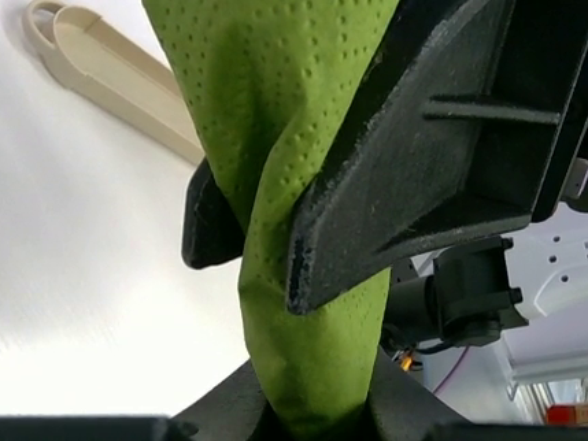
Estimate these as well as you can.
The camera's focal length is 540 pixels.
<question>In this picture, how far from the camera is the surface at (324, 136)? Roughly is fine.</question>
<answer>About 7 centimeters</answer>
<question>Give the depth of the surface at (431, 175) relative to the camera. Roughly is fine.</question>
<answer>About 10 centimeters</answer>
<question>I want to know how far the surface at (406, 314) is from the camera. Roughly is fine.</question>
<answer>About 49 centimeters</answer>
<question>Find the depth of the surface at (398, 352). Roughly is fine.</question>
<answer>About 53 centimeters</answer>
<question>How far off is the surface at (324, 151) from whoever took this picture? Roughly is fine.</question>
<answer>About 7 centimeters</answer>
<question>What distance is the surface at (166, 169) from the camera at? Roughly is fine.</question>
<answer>About 38 centimeters</answer>
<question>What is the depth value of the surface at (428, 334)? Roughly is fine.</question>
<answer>About 49 centimeters</answer>
